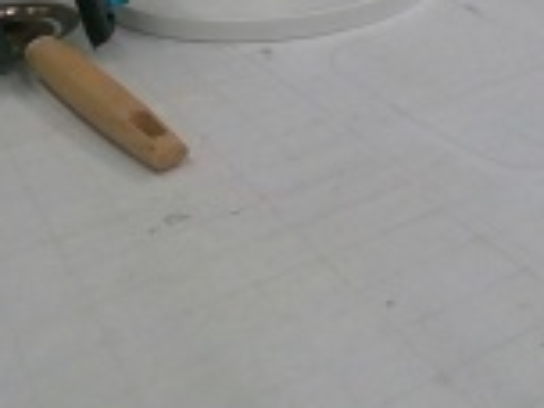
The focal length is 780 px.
| the surface at column 5, row 152 depth (from camera) (cm) | 32.4 |
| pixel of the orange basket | not in the image |
| distance the utensil near column 98, row 105 to the surface at column 91, row 291 (cm) | 10.3 |
| the surface at column 492, row 298 camera distance (cm) | 22.9 |
